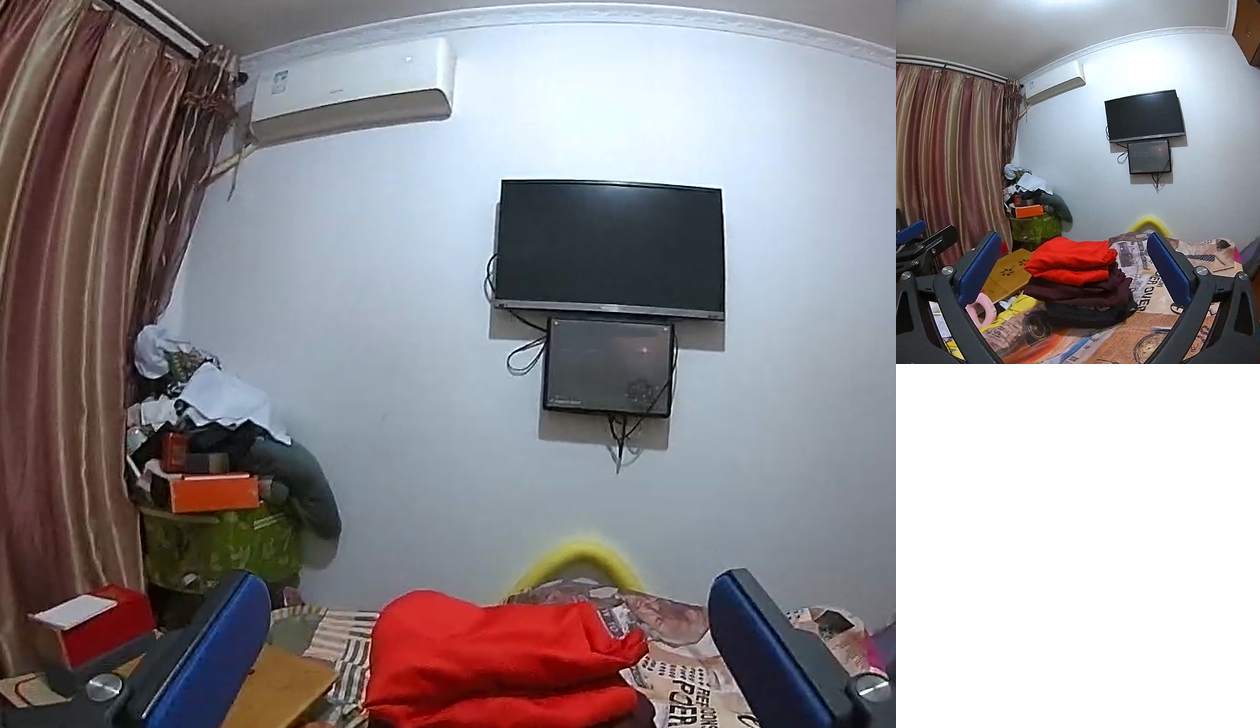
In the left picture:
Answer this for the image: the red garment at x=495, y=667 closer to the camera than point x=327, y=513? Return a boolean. True
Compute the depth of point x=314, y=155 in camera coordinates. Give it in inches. I'd estimate 74.6 inches.
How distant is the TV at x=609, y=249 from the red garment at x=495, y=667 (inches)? Roughly 55.0 inches in a straight line.
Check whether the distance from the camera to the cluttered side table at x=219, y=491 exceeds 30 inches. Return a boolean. True
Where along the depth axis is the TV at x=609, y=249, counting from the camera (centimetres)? I'd estimate 155.7 centimetres.
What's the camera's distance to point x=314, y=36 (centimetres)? It's about 188.5 centimetres away.
